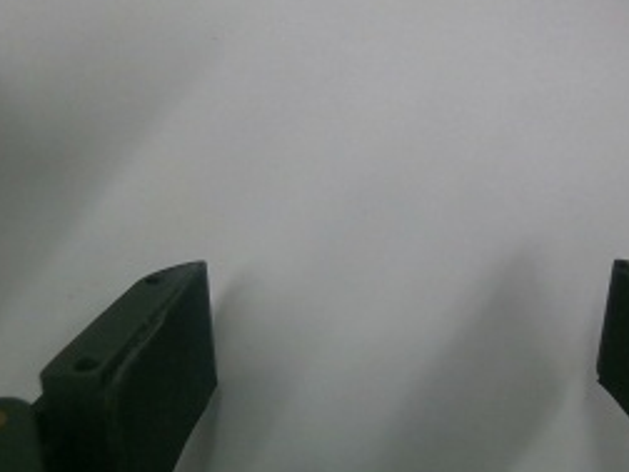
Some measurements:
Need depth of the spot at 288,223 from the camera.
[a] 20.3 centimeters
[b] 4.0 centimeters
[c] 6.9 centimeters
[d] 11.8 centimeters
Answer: [d] 11.8 centimeters
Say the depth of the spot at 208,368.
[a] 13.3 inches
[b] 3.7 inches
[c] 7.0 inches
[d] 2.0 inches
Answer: [b] 3.7 inches
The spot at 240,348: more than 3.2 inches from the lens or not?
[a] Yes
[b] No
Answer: [a] Yes
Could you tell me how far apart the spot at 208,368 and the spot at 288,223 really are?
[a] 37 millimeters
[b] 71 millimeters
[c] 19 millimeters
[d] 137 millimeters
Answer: [a] 37 millimeters
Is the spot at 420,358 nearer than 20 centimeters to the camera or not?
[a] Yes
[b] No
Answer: [a] Yes
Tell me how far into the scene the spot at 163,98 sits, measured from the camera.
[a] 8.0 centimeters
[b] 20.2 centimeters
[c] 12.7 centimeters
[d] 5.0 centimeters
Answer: [c] 12.7 centimeters
